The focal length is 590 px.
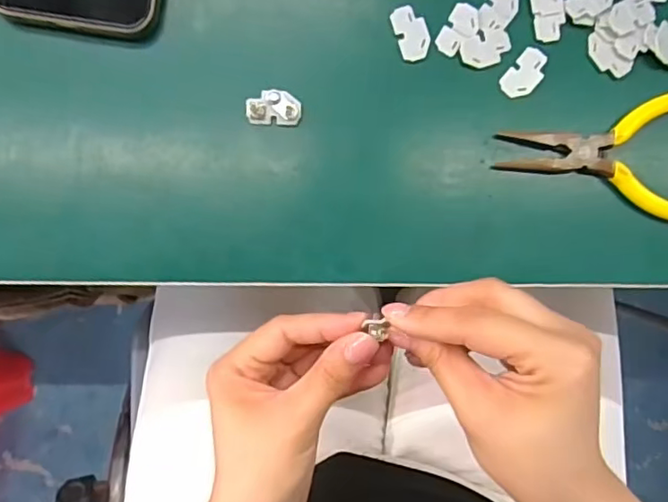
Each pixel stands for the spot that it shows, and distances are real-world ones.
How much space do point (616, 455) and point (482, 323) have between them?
0.34m

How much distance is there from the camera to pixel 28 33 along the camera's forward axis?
0.30m

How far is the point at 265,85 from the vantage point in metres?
0.30

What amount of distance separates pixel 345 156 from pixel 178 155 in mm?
83

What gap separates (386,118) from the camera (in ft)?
0.99

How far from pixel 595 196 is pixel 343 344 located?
0.15m

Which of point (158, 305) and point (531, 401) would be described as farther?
point (158, 305)

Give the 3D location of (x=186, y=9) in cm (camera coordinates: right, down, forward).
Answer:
(-7.2, -11.8, 30.2)

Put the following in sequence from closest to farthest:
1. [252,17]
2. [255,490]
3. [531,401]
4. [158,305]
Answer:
[531,401] → [255,490] → [252,17] → [158,305]

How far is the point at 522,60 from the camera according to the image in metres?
0.30

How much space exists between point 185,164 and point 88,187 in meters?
0.05

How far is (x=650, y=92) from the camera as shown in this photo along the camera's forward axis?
0.994 feet

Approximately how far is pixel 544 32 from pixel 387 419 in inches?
12.92

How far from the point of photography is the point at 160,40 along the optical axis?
0.998ft

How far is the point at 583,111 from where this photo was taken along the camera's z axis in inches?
11.83

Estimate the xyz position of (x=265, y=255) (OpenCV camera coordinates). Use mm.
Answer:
(-34, 3, 299)

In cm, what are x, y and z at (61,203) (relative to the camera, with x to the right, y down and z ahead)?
(-13.4, -2.3, 30.0)

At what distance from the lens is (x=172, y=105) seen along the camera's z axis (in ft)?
0.99

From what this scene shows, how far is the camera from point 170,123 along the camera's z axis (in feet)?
0.99

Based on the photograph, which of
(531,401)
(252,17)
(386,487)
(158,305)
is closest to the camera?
(531,401)

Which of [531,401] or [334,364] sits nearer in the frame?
[531,401]

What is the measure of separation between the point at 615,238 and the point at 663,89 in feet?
0.26

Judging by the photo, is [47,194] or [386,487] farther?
[386,487]
